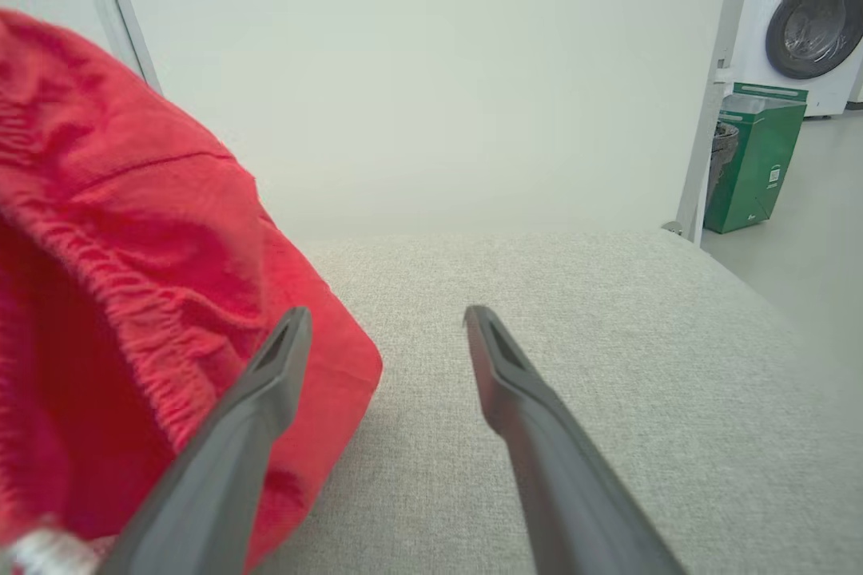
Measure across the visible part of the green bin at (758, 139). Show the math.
True size ≈ 38.8 cm
Edges: (746, 226), (766, 86)
Size in pixels = √((766 − 746)² + (226 − 86)²) = 141 px
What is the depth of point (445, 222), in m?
0.75
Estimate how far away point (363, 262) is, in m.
0.41
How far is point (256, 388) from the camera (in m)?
0.08
